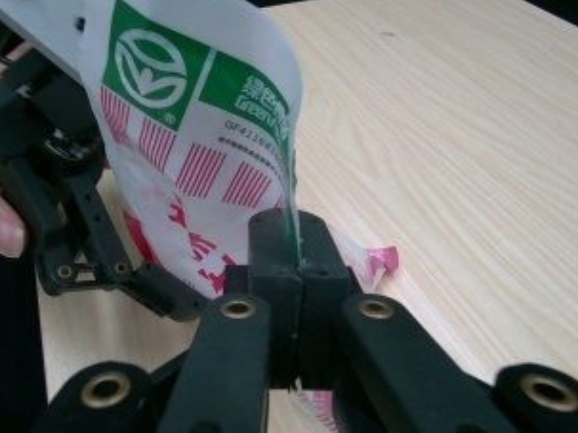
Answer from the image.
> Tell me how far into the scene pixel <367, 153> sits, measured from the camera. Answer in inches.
13.0 inches
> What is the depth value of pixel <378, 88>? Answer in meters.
0.391 meters
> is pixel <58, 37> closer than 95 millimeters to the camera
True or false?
false
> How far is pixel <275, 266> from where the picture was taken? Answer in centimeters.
8.3 centimeters
